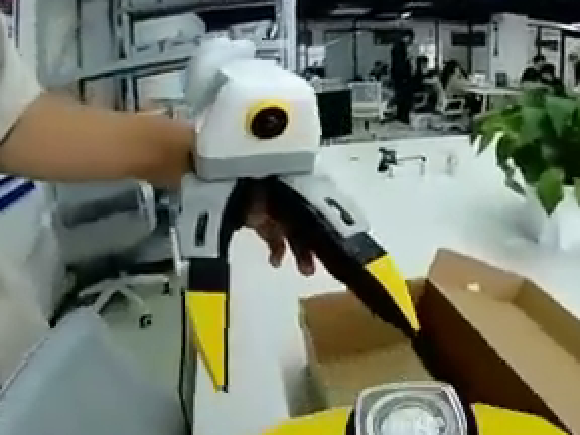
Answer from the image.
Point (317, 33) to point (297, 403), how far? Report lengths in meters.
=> 6.396
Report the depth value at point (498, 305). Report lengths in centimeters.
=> 48.2
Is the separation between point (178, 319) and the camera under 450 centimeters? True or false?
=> true
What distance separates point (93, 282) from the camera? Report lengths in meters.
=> 2.310
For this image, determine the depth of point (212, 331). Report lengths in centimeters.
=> 20.5
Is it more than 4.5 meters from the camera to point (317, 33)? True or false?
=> true
